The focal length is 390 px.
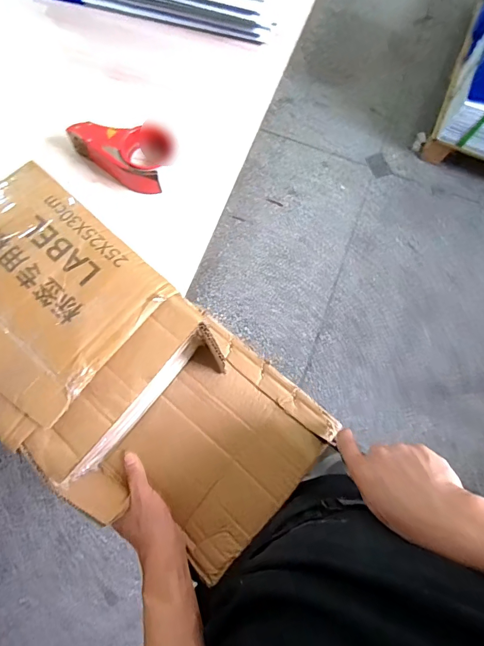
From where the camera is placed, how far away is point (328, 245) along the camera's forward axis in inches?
56.71

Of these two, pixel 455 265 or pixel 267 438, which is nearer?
pixel 267 438

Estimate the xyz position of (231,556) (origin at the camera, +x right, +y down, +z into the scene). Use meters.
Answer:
(-0.013, 0.276, 0.477)

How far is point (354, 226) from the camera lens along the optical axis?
144.9cm

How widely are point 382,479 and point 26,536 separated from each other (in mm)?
1244

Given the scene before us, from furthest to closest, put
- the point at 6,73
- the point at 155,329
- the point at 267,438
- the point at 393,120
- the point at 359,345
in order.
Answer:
the point at 393,120 > the point at 359,345 > the point at 6,73 > the point at 267,438 > the point at 155,329

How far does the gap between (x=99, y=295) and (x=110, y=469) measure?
24.1 centimetres

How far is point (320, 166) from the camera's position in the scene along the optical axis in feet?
4.905

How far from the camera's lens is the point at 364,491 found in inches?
15.67

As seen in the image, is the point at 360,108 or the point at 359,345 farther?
the point at 360,108

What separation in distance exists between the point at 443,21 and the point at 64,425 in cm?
203.5

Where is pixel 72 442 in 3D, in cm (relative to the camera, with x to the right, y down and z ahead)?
(-17.0, 11.9, 38.6)

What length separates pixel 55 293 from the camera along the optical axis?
401mm

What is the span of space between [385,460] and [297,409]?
15.2 cm

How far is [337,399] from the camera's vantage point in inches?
52.65

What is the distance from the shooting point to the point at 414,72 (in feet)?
5.170

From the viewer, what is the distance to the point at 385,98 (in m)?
1.571

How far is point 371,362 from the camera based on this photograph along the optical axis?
1.369 metres

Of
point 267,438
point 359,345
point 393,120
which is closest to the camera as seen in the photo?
point 267,438

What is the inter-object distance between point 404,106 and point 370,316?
88.9cm

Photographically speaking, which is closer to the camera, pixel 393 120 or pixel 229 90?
pixel 229 90

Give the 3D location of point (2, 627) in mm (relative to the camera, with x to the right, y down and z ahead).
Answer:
(-703, 887, 1154)

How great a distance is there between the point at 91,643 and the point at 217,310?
1056 mm
